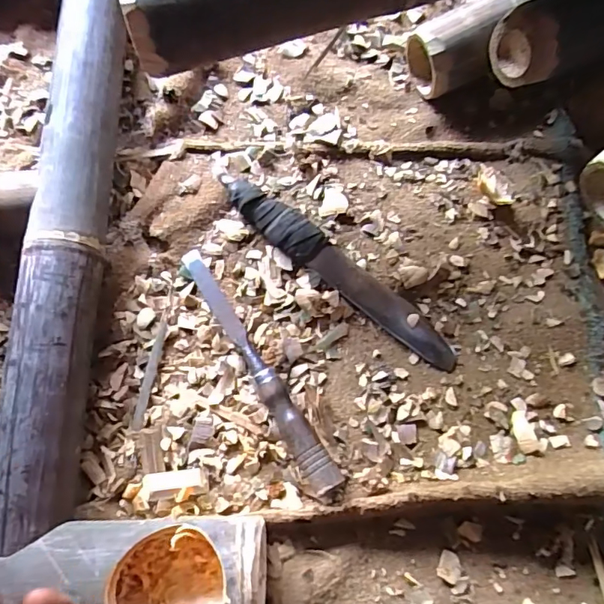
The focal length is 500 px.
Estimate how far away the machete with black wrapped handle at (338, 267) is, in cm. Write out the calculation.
Edge pixels: (230, 183), (454, 367)
Actual span ≈ 26.4 cm
Span in pixels = √((454 - 230)² + (367 - 183)²) = 290 px
Depth = focal length · actual span / span in pixels = 500 · 26.4 / 290 = 45.5 cm
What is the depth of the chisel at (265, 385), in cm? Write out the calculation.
Edge pixels: (181, 258), (333, 490)
Actual span ≈ 23.9 cm
Span in pixels = √((333 - 181)² + (490 - 258)²) = 277 px
Depth = focal length · actual span / span in pixels = 500 · 23.9 / 277 = 43.1 cm
